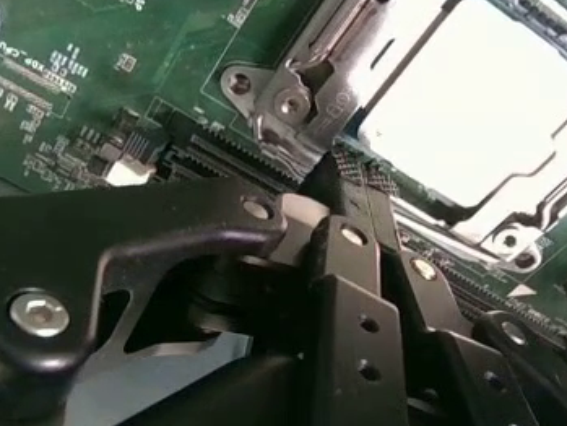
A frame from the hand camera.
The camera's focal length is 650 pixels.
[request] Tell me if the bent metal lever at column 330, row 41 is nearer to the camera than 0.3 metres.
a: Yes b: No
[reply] a: Yes
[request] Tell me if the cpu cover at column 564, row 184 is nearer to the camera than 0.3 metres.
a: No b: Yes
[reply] b: Yes
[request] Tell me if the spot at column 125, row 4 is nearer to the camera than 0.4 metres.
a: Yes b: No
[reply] a: Yes
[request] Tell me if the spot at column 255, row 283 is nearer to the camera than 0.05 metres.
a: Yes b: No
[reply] b: No
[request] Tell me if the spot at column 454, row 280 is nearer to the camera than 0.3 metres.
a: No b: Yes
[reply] b: Yes
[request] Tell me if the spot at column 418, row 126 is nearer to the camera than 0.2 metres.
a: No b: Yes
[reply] b: Yes
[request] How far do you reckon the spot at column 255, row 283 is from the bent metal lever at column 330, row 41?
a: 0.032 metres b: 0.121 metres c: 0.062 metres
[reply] c: 0.062 metres
